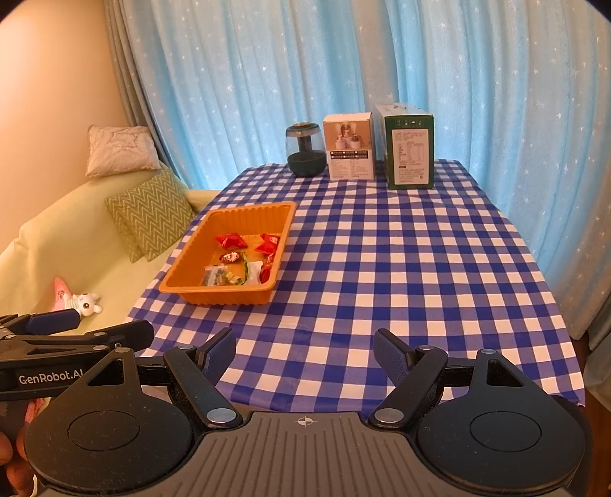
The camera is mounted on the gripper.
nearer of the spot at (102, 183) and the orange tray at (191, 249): The orange tray at (191, 249)
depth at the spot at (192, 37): 38.6 inches
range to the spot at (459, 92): 27.8 inches
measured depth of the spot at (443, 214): 23.7 inches
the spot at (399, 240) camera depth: 22.0 inches
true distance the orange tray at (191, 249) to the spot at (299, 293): 9.6 inches
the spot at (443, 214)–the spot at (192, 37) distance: 53.7 inches
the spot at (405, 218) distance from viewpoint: 24.1 inches
